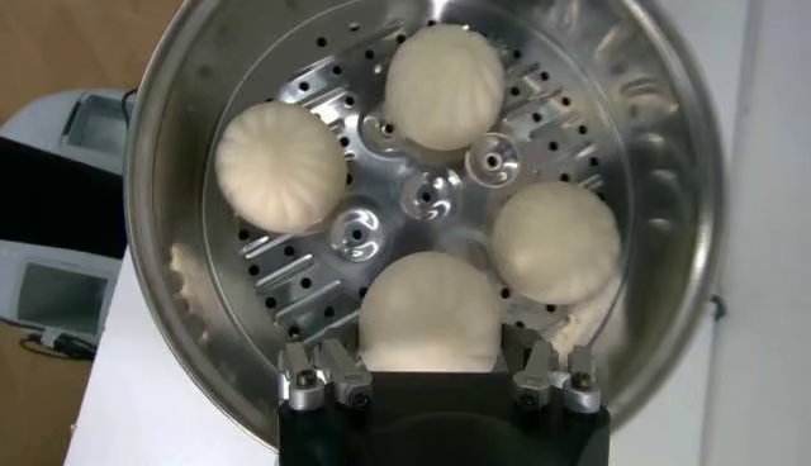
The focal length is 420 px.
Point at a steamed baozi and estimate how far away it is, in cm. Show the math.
Location: (428, 313)
Edges: (361, 311), (501, 311)
Size in the image = 501 - 361 = 140 px
True size: about 7.7 cm
Distance from the camera = focal length * true size / size in the image = 420 * 7.7 / 140 = 23.1 cm
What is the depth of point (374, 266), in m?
0.27
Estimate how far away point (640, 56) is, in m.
0.23
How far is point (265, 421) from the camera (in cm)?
19.7
